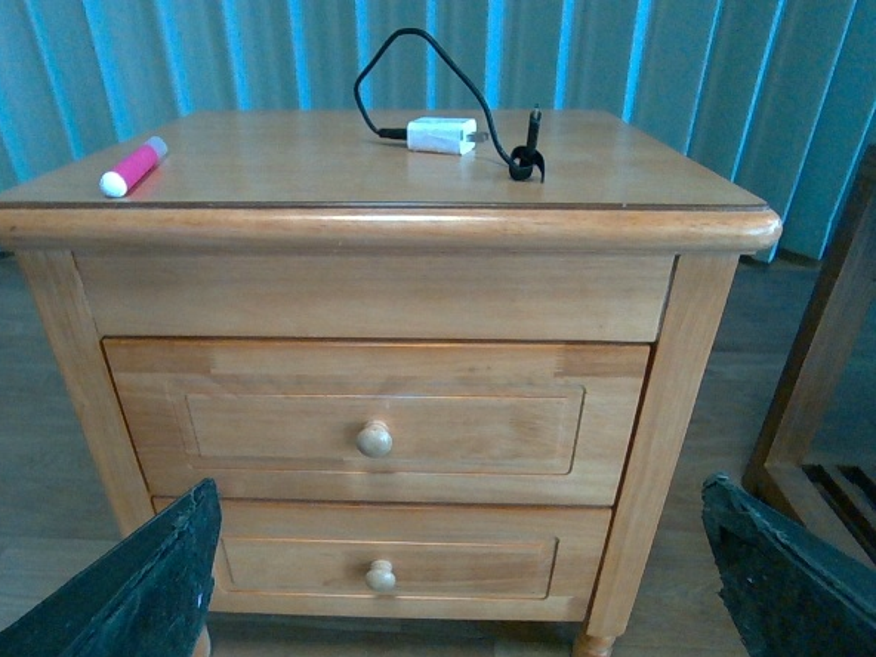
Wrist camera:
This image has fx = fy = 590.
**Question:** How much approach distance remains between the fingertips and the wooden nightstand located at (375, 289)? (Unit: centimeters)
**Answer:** 26.7

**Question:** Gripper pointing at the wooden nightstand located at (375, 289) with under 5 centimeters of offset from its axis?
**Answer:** No

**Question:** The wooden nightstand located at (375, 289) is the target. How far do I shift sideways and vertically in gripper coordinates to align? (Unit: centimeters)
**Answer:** 2.7 left and 7.5 down

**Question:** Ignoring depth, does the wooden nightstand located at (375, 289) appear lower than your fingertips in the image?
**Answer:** No

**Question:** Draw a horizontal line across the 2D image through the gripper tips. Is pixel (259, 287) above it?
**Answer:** Yes

